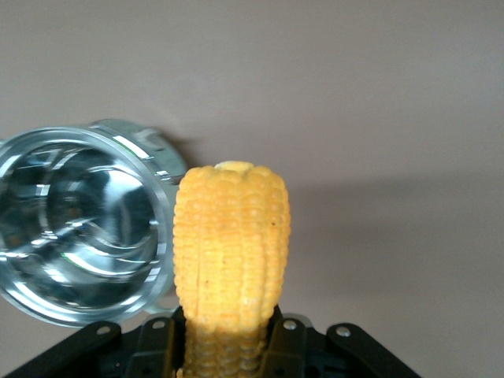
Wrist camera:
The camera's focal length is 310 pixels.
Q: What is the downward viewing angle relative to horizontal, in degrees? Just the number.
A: 79
